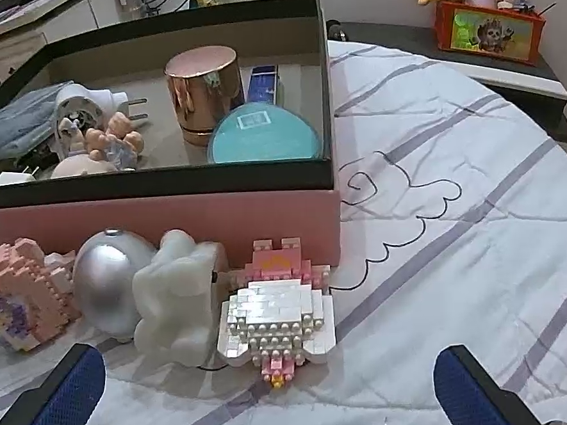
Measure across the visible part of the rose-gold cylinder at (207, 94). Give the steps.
Actual size ≈ 4.3 cm
Edge pixels: (172, 103), (241, 87)
Size in the image = sqrt((241 - 172)^2 + (103 - 87)^2) = 71 px
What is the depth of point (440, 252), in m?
0.172
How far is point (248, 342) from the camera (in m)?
0.139
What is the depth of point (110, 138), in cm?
21.3
